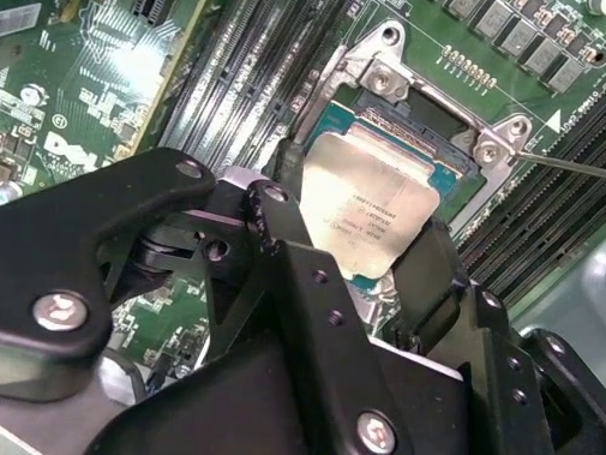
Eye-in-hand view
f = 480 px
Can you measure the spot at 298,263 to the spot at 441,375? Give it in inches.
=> 1.4 in
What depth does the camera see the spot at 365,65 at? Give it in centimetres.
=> Around 15.6 cm.
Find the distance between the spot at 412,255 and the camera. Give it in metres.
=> Close to 0.149 m.
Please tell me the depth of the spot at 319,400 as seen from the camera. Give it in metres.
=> I'd say 0.063 m.
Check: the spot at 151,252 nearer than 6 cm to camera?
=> Nope.
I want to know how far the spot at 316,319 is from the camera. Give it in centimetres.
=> Its depth is about 7.5 cm.
